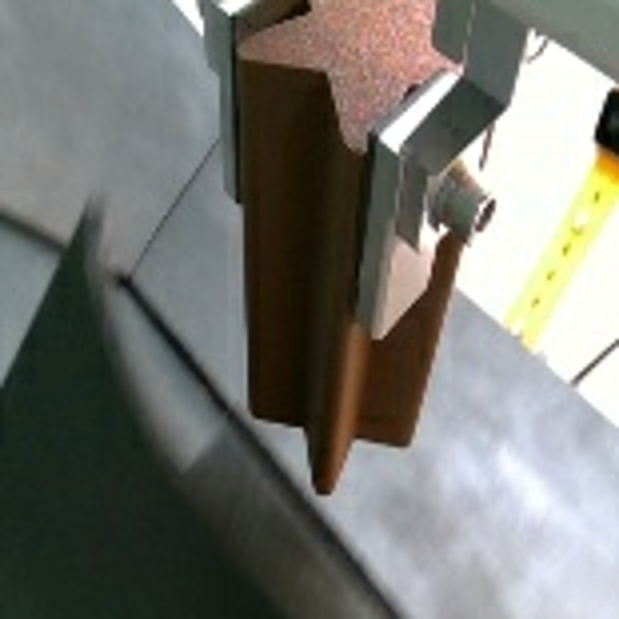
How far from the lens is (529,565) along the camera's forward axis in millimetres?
348

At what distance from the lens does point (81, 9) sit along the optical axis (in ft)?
1.443

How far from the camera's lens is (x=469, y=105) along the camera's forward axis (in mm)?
108

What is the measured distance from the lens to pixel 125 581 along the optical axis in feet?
0.421

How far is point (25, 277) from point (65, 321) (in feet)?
0.685

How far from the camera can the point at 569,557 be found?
1.161 ft

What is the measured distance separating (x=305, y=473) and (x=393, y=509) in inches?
2.09

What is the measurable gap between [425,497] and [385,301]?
0.877 feet

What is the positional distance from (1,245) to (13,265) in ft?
0.055

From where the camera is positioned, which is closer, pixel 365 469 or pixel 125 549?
pixel 125 549

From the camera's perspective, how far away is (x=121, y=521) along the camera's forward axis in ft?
0.432

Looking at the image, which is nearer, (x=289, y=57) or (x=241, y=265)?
(x=289, y=57)

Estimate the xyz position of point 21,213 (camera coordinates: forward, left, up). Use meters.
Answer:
(0.376, 0.176, 0.044)

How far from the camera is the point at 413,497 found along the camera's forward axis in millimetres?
366

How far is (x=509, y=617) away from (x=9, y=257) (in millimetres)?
309

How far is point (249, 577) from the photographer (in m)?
0.116

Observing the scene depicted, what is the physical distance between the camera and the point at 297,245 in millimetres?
140

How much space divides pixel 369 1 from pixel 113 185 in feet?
1.140

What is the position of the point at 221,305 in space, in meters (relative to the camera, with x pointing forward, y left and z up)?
(0.448, 0.063, 0.002)

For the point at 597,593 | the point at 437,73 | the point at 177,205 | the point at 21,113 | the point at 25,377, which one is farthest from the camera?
the point at 177,205

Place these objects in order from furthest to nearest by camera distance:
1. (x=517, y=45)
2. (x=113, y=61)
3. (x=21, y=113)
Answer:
(x=113, y=61), (x=21, y=113), (x=517, y=45)

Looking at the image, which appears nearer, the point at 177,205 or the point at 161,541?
the point at 161,541

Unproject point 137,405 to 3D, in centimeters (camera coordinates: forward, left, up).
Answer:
(13.6, 3.8, -1.6)
